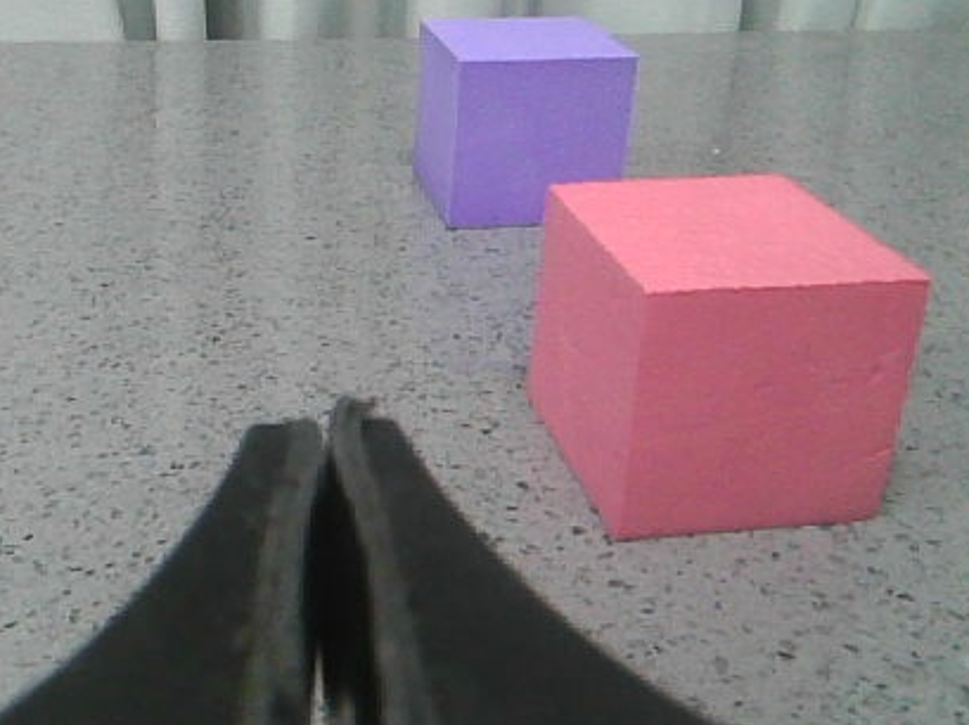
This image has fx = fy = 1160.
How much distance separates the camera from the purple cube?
The purple cube sits 0.383 meters from the camera.
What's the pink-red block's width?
The physical width of the pink-red block comes out to 0.086 meters.
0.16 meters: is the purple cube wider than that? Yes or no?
No
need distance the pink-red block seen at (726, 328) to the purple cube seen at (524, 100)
The actual distance between the pink-red block seen at (726, 328) and the purple cube seen at (524, 100) is close to 0.167 meters.
